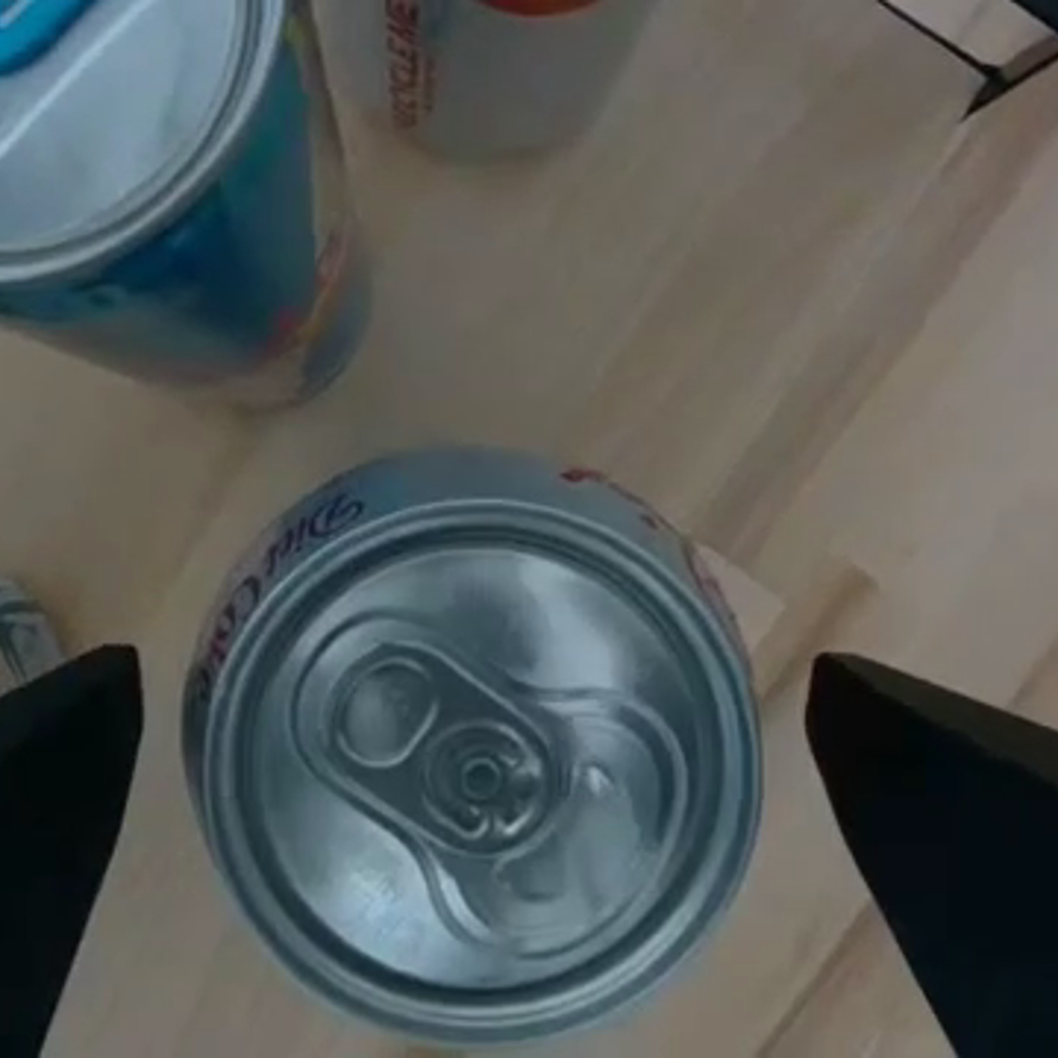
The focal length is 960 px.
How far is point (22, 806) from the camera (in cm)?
7.7
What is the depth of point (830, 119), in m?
0.207
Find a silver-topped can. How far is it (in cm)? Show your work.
Position in the image: (477, 745)
Endpoints: (206, 835), (744, 656)
Apparent span = sqrt((744 - 206)^2 + (835 - 656)^2) = 567 px
Physical span ≈ 5.6 cm
Distance from the camera = focal length * physical span / apparent span = 960 * 5.6 / 567 = 9.5 cm
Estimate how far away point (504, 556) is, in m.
0.093
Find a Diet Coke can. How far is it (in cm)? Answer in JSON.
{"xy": [483, 72], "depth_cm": 16.1}
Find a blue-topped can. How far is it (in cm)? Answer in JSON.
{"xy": [51, 157], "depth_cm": 7.9}
